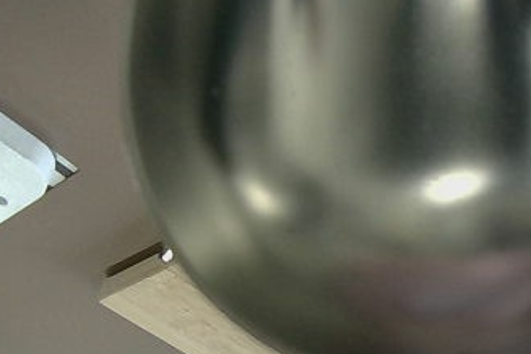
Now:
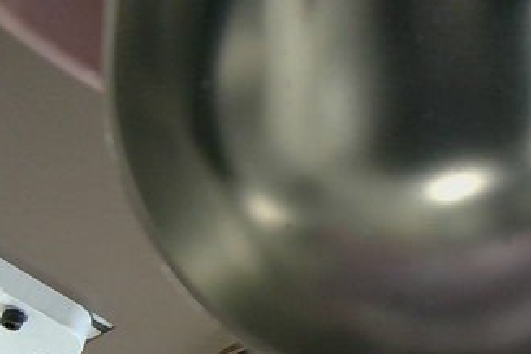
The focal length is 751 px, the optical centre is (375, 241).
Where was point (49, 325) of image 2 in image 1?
[12, 159]
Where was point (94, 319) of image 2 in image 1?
[58, 160]
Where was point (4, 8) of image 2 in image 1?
out of view
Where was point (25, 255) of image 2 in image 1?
out of view
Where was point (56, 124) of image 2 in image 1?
out of view
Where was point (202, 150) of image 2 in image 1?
moved
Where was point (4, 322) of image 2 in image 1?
out of view
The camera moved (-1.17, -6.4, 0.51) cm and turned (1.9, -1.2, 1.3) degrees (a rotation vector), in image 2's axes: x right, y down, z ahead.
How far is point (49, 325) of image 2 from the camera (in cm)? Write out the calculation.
Same point in image 1: (12, 159)
Lens distortion: small
Corrected for the turn = (12, 159) rotated by (-1.9, 1.2, -1.3) degrees = (31, 193)
Parallax in y = 193 - 325 = -132 px
Pixels from centre = 193 - 241 = -48 px
Depth = (focal length * move down - pixels from centre * move ahead) / parallax = (751 * (-6.4) - (-48) * 0.51) / (-132) = (-4806.4 - (-24.48)) / (-132) = -4781.92 / (-132) = 36.2 cm
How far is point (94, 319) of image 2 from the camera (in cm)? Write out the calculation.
Same point in image 1: (58, 160)
Lens distortion: small
Corrected for the turn = (58, 160) rotated by (-1.9, 1.2, -1.3) degrees = (76, 193)
Parallax in y = 193 - 319 = -126 px
Pixels from centre = 193 - 241 = -48 px
Depth = (focal length * move down - pixels from centre * move ahead) / parallax = (751 * (-6.4) - (-48) * 0.51) / (-126) = (-4806.4 - (-24.48)) / (-126) = -4781.92 / (-126) = 38.0 cm
